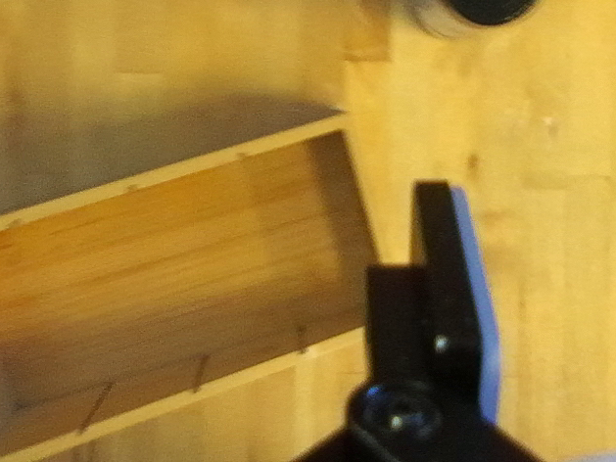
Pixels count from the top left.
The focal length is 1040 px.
**Question:** So how far away from us is the spot at pixel (488,112) in this picture?
**Answer:** around 25.0in

**Question:** Is the spot at pixel (25,295) nearer than 60in to the camera or not?
**Answer:** yes

**Question:** Which object has the greater depth, the spot at pixel (456,140) or the spot at pixel (424,422)?
**Answer:** the spot at pixel (456,140)

